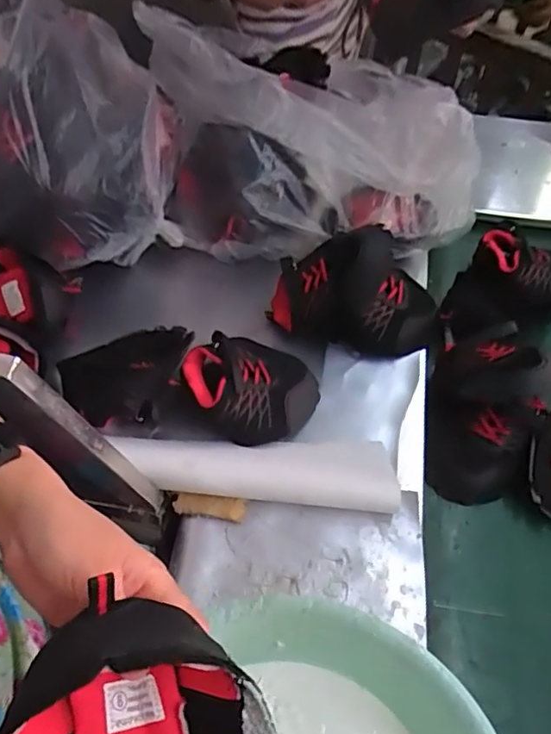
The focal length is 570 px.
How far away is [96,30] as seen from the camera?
70.3 cm

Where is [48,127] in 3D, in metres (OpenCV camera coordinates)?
(-0.210, -0.208, 0.599)

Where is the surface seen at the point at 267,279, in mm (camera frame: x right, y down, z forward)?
(-9, -95, 761)

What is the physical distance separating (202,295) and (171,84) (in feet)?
0.779

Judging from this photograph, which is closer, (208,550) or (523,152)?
(208,550)

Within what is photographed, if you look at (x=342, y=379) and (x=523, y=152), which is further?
(x=523, y=152)

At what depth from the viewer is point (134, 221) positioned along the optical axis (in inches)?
25.11

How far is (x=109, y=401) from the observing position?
0.572 m

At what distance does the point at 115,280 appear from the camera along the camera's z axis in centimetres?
79.8

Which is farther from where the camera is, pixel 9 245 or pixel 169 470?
pixel 9 245

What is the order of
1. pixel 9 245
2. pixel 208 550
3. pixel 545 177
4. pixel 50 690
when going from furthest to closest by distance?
pixel 545 177
pixel 9 245
pixel 208 550
pixel 50 690

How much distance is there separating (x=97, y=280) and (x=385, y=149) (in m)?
0.388

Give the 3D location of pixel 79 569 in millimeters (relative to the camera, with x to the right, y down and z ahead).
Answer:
(-101, 106, 276)

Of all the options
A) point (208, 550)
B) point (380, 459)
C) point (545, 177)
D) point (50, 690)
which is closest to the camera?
point (50, 690)

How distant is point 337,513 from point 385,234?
1.008 feet

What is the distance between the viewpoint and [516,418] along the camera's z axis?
607 mm

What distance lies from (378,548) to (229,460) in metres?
0.174

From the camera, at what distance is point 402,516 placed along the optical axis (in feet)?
1.842

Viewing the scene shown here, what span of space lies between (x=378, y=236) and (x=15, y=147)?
368mm

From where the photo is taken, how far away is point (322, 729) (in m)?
0.398

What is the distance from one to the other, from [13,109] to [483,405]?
1.753 ft

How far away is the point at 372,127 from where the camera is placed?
73.1cm

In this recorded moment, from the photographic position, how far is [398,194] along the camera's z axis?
714 mm
